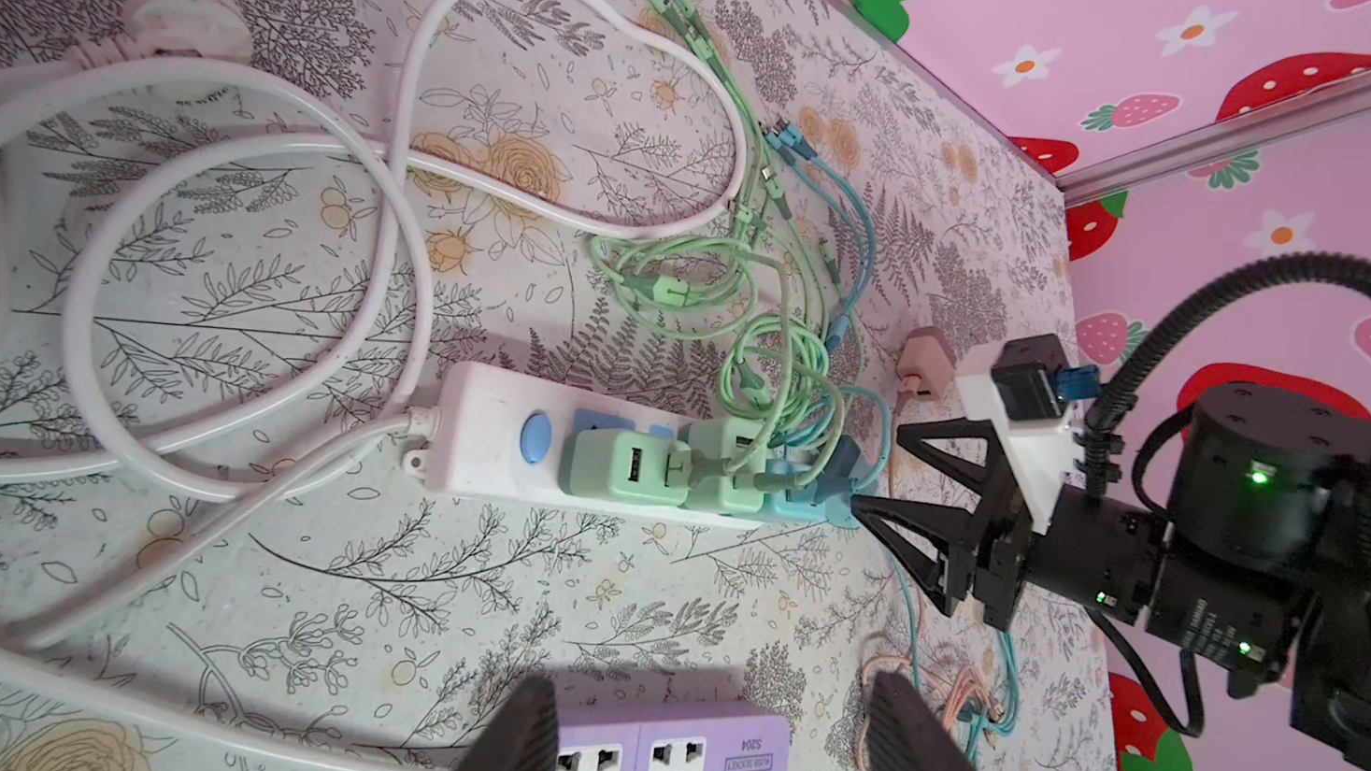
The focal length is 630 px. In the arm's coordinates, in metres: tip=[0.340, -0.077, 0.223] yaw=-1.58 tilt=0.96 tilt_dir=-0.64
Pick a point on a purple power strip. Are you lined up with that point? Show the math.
Purple power strip: pixel (684, 762)
Going straight down, the gripper lands at: (383, 584)
Offset right in the image ≈ 0.132 m
Offset up in the image ≈ -0.080 m
Image right, in the arm's axes = (cos(yaw), sin(yaw)) = (cos(-1.58), sin(-1.58)) = (-0.009, -1.000)
Image up, in the arm's axes = (-sin(yaw), cos(yaw)) = (1.000, -0.009)
Move = offset right × image right + offset up × image up = 0.132 × (-0.009, -1.000) + (-0.080) × (1.000, -0.009) = (-0.081, -0.131) m
Target = tip + move = (0.340, -0.077) + (-0.081, -0.131) = (0.259, -0.208) m
Length of the move = √((-0.081)² + (-0.131)²) = 0.154 m
Lined up (within 0.02 m)? 0.154 ≥ 0.02, so no
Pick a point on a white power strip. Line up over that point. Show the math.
White power strip: pixel (510, 420)
Going straight down, the gripper lands at: (383, 584)
Offset right in the image ≈ 0.034 m
Offset up in the image ≈ 0.061 m
Image right, in the arm's axes = (cos(yaw), sin(yaw)) = (cos(-1.58), sin(-1.58)) = (-0.009, -1.000)
Image up, in the arm's axes = (-sin(yaw), cos(yaw)) = (1.000, -0.009)
Move = offset right × image right + offset up × image up = 0.034 × (-0.009, -1.000) + 0.061 × (1.000, -0.009) = (0.061, -0.035) m
Target = tip + move = (0.340, -0.077) + (0.061, -0.035) = (0.401, -0.112) m
Length of the move = √(0.061² + (-0.035)²) = 0.070 m
Already lined up (within 0.02 m)? 0.070 ≥ 0.02, so no
